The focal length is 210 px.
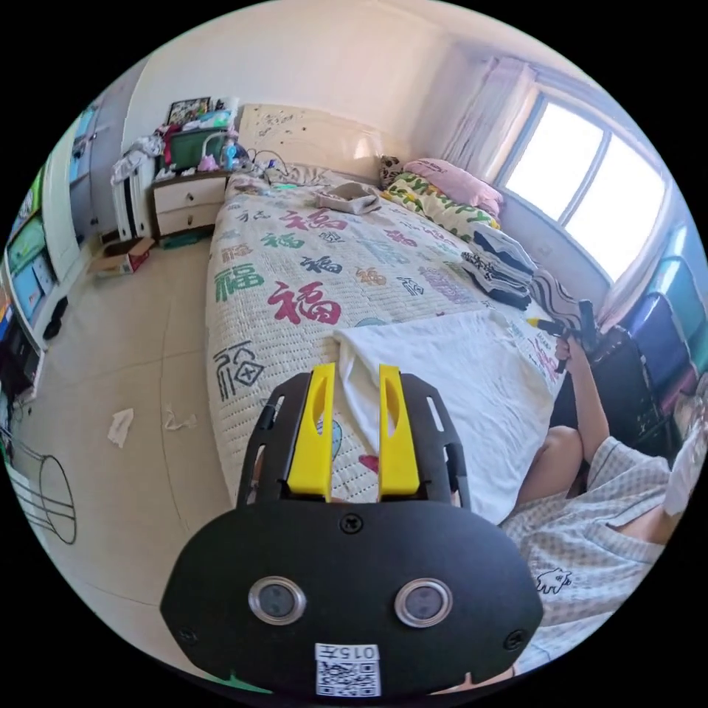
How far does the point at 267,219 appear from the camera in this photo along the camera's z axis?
538 millimetres

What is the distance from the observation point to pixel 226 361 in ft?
0.801

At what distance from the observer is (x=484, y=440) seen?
10.41 inches

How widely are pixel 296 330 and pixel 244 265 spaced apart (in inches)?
8.82

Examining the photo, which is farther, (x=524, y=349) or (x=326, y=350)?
(x=524, y=349)

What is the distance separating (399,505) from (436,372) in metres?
0.310

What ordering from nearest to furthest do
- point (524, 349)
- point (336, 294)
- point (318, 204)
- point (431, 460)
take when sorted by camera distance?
1. point (431, 460)
2. point (336, 294)
3. point (524, 349)
4. point (318, 204)

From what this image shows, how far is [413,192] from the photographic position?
4.316 feet

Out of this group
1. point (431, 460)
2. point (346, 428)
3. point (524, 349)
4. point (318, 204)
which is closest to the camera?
point (431, 460)

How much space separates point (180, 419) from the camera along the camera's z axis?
0.559 meters

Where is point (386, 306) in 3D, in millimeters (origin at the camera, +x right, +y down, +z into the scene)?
(59, -110, 404)

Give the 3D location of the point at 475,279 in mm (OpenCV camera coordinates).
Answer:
(473, -330, 715)

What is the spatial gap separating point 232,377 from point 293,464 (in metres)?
0.213

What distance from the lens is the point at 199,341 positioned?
74.8 cm

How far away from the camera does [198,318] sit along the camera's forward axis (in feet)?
2.652

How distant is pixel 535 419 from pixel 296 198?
45.07 inches

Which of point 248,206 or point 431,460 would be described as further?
point 248,206

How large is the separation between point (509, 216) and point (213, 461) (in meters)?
2.505

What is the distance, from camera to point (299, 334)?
29.2 centimetres

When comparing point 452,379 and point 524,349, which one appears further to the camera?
point 524,349

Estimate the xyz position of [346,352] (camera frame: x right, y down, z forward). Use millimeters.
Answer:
(-15, -13, 290)

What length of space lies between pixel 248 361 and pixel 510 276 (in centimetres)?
91.0

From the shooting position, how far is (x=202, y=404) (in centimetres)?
61.9
